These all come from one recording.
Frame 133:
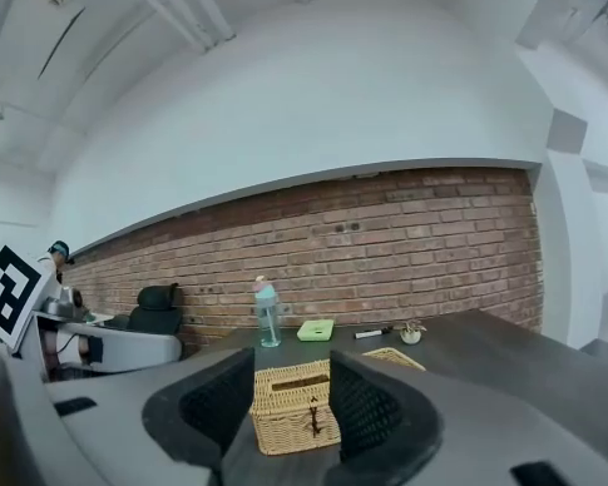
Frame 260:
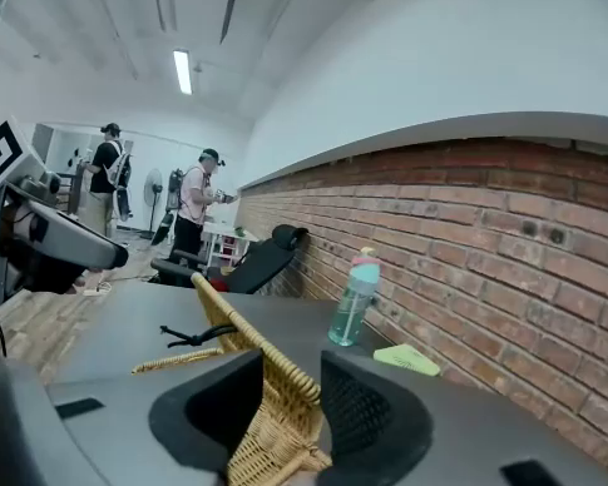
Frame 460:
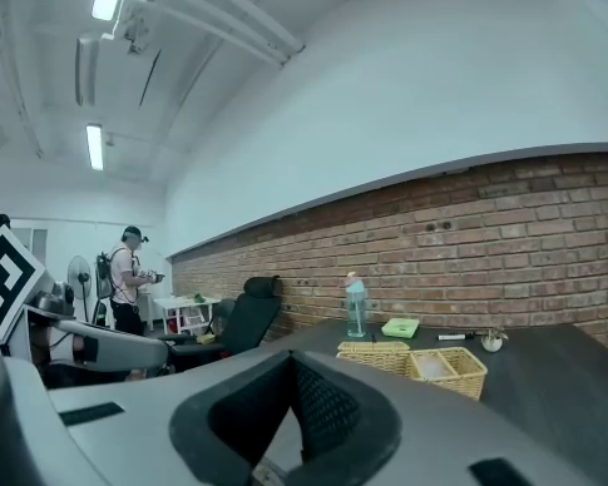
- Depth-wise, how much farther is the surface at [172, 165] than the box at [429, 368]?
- by 286.4 centimetres
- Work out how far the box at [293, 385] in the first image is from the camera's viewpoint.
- Maybe 27.1 centimetres.
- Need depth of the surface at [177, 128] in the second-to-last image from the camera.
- Its depth is about 337.0 centimetres.
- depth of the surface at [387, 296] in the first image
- It's 78.7 centimetres away.
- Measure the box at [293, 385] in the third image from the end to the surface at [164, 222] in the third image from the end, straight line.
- About 129.0 centimetres apart.
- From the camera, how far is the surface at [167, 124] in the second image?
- The surface at [167, 124] in the second image sits about 325.7 centimetres away.
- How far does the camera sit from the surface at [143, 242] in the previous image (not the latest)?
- About 305.5 centimetres.
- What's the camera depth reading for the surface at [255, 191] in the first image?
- Close to 87.6 centimetres.
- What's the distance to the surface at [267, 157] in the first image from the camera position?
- About 81.7 centimetres.
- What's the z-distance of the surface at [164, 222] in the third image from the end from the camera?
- About 109.3 centimetres.
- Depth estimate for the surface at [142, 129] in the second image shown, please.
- 303.6 centimetres, roughly.
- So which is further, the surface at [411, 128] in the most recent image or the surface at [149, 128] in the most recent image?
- I'd go with the surface at [149, 128] in the most recent image.
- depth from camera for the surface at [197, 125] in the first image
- 93.3 centimetres, roughly.
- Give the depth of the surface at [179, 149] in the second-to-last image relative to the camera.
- Maybe 349.7 centimetres.
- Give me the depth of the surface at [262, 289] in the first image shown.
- It's about 67.4 centimetres away.
